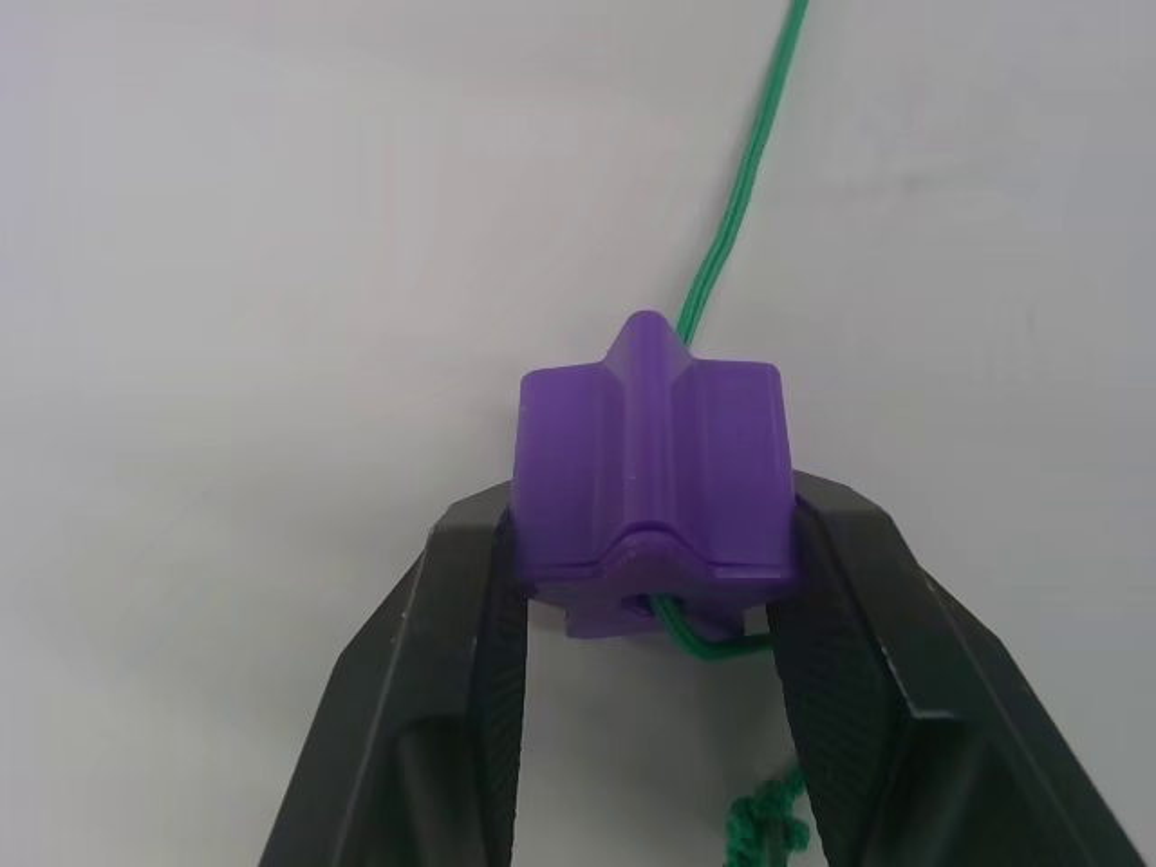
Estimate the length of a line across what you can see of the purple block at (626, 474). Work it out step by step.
Real size ≈ 3.1 cm
Opposite edges: (514, 479), (790, 469)
Size in the image = √((790 - 514)² + (479 - 469)²) = 276 px
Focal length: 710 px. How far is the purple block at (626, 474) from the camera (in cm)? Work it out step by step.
Distance from the camera = focal length × real size / size in the image = 710 × 3.1 / 276 = 8.0 cm
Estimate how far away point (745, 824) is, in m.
0.09
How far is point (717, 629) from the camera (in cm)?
9.0
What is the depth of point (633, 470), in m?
0.08
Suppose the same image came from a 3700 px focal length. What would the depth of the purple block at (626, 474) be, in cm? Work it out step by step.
Distance from the camera = focal length × real size / size in the image = 3700 × 3.1 / 276 = 41.6 cm
